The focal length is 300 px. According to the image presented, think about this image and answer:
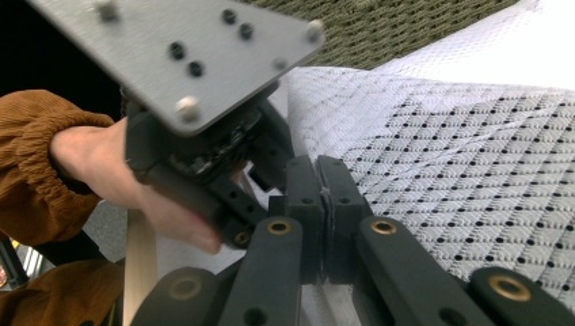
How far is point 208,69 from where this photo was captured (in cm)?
8.3

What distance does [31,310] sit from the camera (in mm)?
336

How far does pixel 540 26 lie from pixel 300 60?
32.1cm

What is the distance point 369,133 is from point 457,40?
0.177 m

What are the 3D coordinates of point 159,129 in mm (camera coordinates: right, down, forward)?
(-54, -14, 123)

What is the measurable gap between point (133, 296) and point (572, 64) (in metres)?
0.406

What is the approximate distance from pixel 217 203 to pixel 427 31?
29.0 centimetres

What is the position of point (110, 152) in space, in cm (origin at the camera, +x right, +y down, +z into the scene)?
(-9.9, -0.6, 16.4)

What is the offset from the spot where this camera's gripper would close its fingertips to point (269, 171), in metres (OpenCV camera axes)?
(-0.018, -0.002, 0.046)

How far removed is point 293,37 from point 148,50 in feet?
0.144

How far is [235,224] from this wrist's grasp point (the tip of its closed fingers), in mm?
45

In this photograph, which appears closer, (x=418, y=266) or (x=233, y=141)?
(x=418, y=266)

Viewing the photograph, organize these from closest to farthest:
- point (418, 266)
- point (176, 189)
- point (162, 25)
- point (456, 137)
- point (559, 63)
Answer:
point (418, 266) → point (162, 25) → point (176, 189) → point (456, 137) → point (559, 63)

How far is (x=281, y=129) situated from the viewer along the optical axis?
15.4 centimetres

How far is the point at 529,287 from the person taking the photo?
0.052 metres

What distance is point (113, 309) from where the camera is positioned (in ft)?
1.027

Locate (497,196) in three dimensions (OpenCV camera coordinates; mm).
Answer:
(134, 21, 186)

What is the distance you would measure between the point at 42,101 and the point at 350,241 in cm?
24.9

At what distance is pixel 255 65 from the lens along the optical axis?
0.289ft

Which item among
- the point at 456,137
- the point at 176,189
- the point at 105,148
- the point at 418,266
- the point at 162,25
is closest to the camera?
the point at 418,266

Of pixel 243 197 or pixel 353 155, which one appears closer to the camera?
pixel 243 197

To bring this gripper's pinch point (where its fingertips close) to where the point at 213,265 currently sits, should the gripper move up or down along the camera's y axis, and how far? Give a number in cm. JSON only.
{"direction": "down", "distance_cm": 7.0}

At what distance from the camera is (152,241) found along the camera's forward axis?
10.43 inches

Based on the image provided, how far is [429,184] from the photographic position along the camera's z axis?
0.200m

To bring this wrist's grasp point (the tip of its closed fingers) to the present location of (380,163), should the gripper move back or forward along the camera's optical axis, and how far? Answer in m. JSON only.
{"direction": "forward", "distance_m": 0.101}

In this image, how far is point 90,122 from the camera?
0.702 ft
